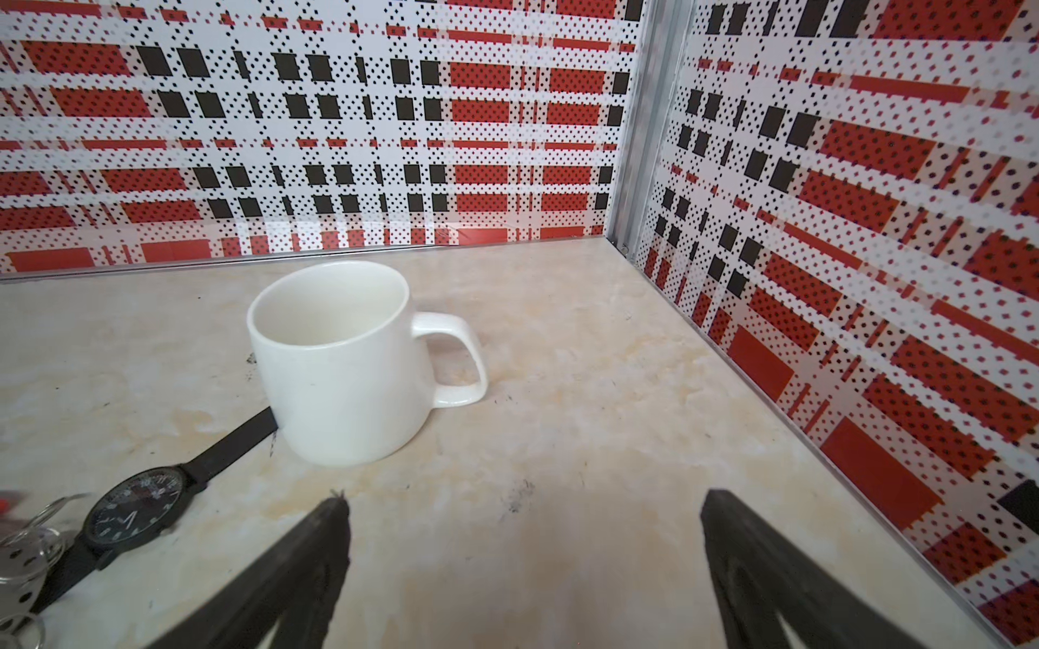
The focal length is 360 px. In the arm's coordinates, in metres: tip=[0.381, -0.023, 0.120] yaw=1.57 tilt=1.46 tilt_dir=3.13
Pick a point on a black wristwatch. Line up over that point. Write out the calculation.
Black wristwatch: pixel (146, 503)
Where the gripper would land: below the picture
Offset right in the picture ~ -0.192 m
Offset up in the picture ~ 0.061 m
Picture right, in the arm's axes = (cos(yaw), sin(yaw)) = (cos(1.57), sin(1.57)) = (0.001, 1.000)
Picture up, in the arm's axes = (-sin(yaw), cos(yaw)) = (-1.000, 0.001)
Move = offset right * picture right + offset up * picture up = -0.192 * (0.001, 1.000) + 0.061 * (-1.000, 0.001) = (-0.061, -0.192) m
Target = tip + move = (0.381, -0.023) + (-0.061, -0.192) = (0.320, -0.215) m
Distance to move = sqrt((-0.061)**2 + (-0.192)**2) = 0.201 m
Lined up before moving (within 0.02 m)? 0.201 >= 0.02, so no
